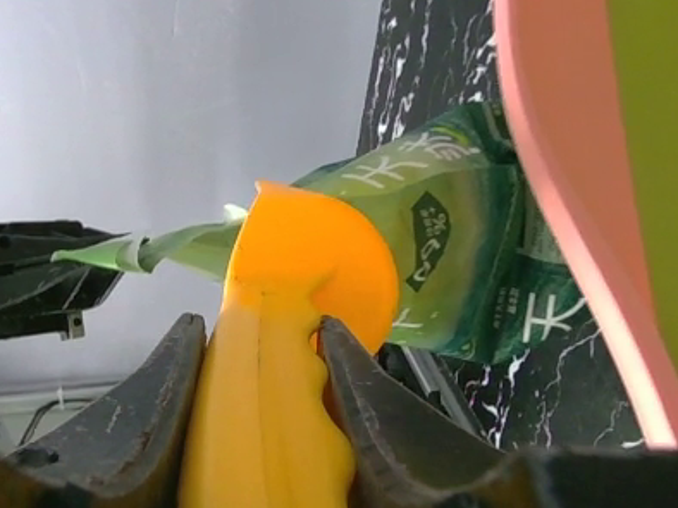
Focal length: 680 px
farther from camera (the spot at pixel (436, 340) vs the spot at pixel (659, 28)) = spot at pixel (436, 340)
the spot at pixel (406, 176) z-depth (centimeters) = 30.9
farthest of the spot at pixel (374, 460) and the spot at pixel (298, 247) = spot at pixel (298, 247)
